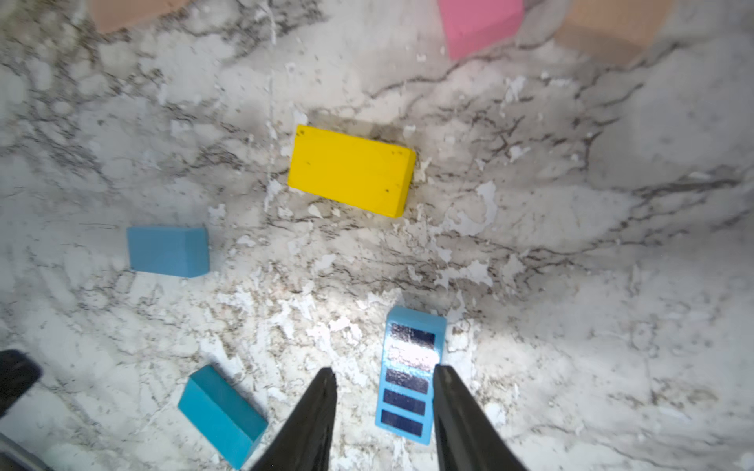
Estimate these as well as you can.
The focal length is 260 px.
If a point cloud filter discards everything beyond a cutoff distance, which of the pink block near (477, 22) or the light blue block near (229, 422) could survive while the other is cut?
The pink block.
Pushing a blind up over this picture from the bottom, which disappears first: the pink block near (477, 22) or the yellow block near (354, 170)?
The yellow block.
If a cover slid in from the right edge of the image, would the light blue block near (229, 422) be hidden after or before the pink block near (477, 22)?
After.
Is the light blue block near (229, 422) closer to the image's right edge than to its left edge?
No.
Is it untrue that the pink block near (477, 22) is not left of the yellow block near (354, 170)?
No.
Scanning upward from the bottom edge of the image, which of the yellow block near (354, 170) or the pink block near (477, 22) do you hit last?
The pink block.
